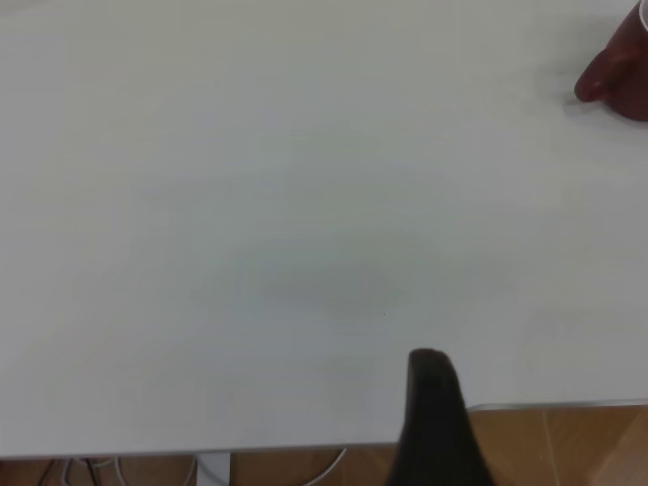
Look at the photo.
Q: Which of the two, the spot at <483, 106> or the spot at <8, 298>, is further from the camera?
A: the spot at <483, 106>
Q: The spot at <193, 128> from the spot at <278, 119>, distance in centimeters?
A: 7.6cm
Q: How far does the spot at <278, 119> lie from the point of view of this shot in centimeters?
A: 56.1cm
Q: Find the depth of the spot at <77, 215>. In centimeters, please.
A: 51.9cm
Q: 30cm: is the spot at <537, 302> farther than that from the camera?
A: yes
